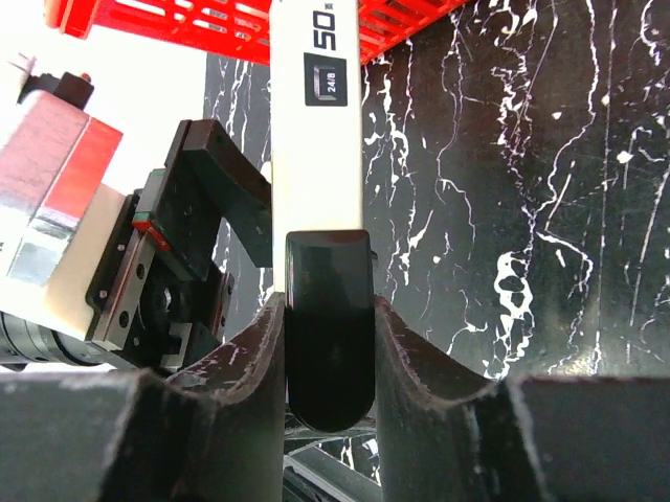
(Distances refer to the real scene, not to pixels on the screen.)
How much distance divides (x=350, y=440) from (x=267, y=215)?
0.260 m

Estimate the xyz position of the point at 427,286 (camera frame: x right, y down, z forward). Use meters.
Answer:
(0.069, 0.024, 0.321)

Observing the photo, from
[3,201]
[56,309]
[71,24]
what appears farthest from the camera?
[71,24]

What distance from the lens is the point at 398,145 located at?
351mm

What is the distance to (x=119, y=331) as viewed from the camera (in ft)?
0.482

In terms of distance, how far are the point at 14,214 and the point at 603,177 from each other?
0.271 meters

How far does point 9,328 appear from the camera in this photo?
0.176 meters

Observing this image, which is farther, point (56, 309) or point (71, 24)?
point (71, 24)

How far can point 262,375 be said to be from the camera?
3.13 inches

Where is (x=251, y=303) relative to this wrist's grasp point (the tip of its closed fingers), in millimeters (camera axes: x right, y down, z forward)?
(-110, 43, 378)

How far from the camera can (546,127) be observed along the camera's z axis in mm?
258

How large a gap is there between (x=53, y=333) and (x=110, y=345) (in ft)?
0.165

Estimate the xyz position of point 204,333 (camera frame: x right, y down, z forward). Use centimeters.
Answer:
(-6.4, 3.7, 19.5)

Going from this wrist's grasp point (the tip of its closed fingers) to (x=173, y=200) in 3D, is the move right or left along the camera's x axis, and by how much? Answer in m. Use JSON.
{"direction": "left", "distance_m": 0.068}

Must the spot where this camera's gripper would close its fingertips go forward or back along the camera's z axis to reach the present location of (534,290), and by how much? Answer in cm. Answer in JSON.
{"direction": "forward", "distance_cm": 11.0}

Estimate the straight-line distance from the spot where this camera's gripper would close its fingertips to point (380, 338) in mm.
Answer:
49

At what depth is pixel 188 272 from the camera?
186 millimetres

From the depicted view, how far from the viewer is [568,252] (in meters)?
0.245

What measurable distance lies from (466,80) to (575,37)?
0.075 m

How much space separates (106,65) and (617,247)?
0.705 meters

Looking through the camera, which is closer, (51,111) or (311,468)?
(51,111)

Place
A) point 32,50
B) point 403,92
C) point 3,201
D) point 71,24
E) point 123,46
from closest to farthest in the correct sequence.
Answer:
point 3,201 → point 71,24 → point 403,92 → point 32,50 → point 123,46

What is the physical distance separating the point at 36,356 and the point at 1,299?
0.066m

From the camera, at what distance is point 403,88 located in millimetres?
350

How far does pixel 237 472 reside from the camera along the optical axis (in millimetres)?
60

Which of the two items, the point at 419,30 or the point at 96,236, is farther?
the point at 419,30

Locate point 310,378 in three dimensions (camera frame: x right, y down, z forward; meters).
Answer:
(-0.009, 0.037, 0.122)
